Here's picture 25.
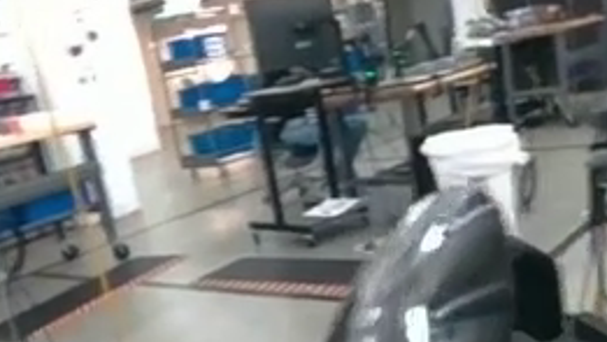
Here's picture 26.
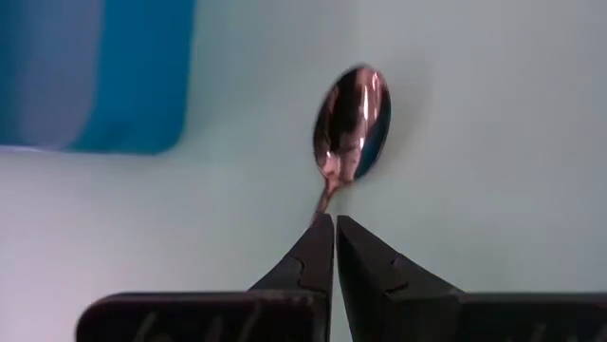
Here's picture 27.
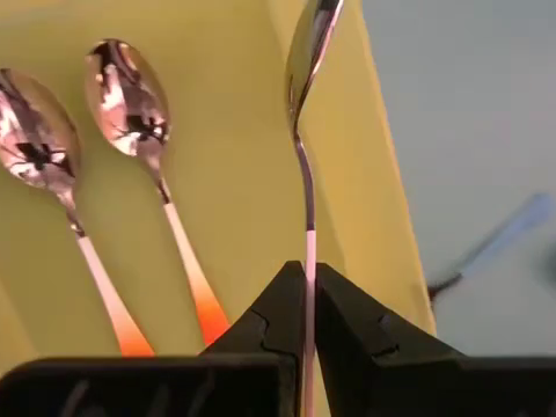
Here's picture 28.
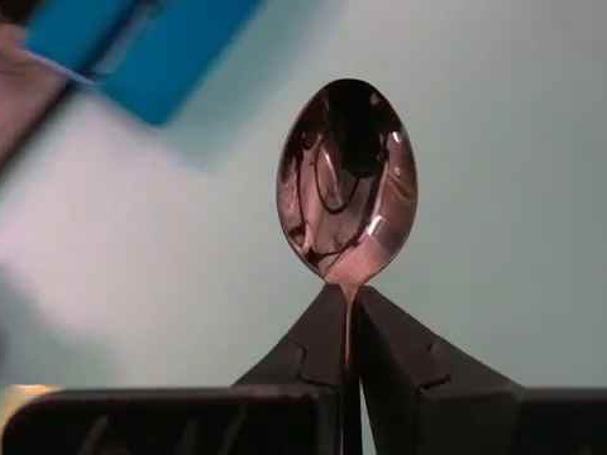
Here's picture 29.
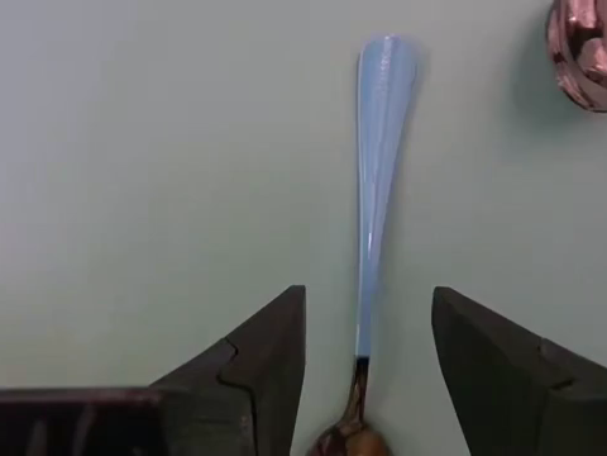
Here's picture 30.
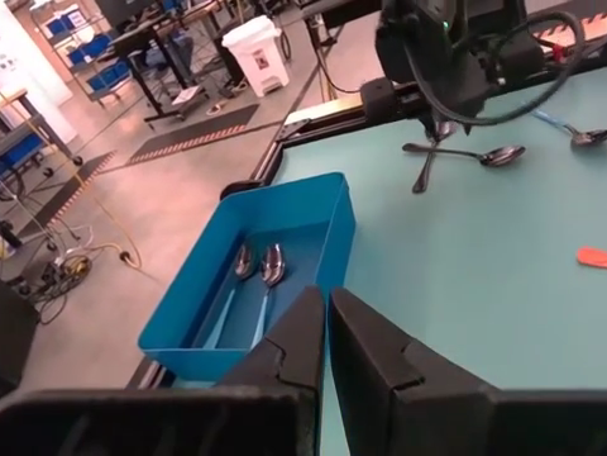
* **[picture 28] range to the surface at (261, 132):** 31 cm
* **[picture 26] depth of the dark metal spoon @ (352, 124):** 14 cm
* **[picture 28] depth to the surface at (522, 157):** 23 cm
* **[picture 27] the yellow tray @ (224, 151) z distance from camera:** 20 cm
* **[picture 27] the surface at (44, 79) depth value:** 17 cm
